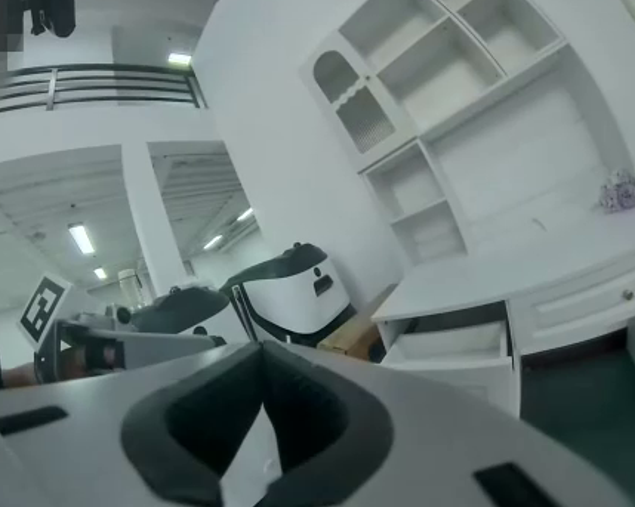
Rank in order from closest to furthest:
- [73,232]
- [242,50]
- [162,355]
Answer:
[162,355] → [242,50] → [73,232]

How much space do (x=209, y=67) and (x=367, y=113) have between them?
2.117 m

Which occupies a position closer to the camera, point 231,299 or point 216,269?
point 231,299

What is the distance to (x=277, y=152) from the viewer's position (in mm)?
1552

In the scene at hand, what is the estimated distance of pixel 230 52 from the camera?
4.931ft

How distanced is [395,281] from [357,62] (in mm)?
1108

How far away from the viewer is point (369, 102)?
2.761 feet

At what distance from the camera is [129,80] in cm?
145.1

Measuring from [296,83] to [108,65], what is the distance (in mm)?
2326

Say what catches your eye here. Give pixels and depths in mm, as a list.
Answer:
- drawer [449,340]: 661 mm

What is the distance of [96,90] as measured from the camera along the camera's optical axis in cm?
118.7

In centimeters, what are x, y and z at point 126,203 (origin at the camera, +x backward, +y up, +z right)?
(-217.6, 63.6, -245.0)

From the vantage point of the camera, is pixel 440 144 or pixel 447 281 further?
pixel 440 144

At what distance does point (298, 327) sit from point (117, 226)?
11.185 ft

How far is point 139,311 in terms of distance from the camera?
1.856 feet

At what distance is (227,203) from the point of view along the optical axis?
402.8 centimetres

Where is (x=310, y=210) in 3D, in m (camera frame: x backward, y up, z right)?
(-1.529, 0.295, -0.046)

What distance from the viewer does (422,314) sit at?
62.1 centimetres
